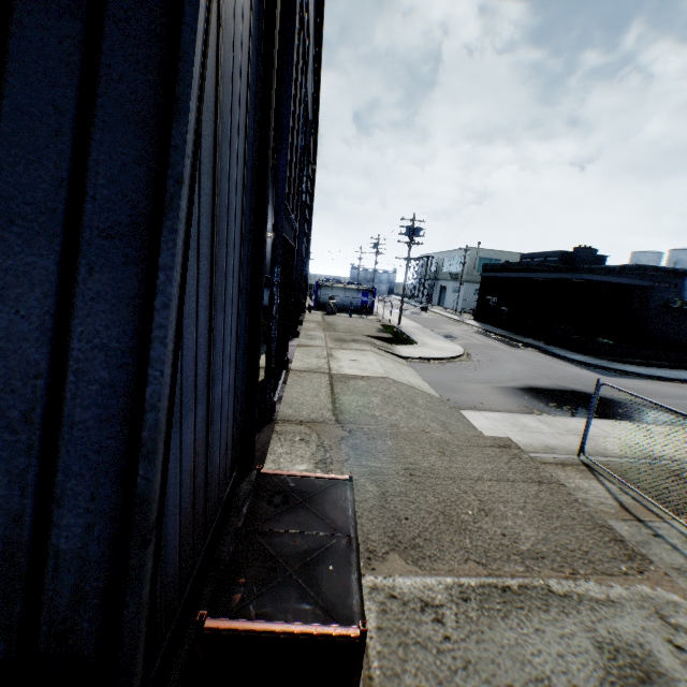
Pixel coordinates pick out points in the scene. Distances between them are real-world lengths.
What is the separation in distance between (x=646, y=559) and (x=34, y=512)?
726 cm

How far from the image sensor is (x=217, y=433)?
13.9 ft

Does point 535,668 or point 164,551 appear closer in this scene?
point 164,551

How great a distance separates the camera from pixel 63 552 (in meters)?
1.67

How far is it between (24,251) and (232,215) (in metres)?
2.62

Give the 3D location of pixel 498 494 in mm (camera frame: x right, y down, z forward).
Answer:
(2843, 2765, 6297)

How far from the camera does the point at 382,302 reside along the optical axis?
206ft

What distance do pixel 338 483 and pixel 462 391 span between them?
11597 millimetres

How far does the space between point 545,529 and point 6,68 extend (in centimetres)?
754

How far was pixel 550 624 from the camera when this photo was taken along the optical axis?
3914mm

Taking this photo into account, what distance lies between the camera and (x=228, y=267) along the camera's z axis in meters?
4.07

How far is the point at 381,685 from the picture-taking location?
3.16 m

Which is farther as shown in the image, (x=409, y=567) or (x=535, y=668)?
(x=409, y=567)

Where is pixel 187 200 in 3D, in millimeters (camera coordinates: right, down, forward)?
(-782, -717, 1720)

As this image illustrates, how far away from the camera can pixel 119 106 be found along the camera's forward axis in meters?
1.74

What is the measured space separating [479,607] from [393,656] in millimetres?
1262

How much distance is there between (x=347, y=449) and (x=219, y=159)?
5.83m

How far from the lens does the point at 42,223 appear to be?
169cm

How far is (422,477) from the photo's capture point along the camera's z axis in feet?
21.6

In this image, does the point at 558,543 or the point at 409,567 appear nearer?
the point at 409,567

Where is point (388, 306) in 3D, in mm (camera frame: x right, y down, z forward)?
(7068, -5876, 54500)

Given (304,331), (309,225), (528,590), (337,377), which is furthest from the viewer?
(309,225)

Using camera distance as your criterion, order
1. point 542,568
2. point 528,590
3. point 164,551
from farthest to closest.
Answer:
1. point 542,568
2. point 528,590
3. point 164,551
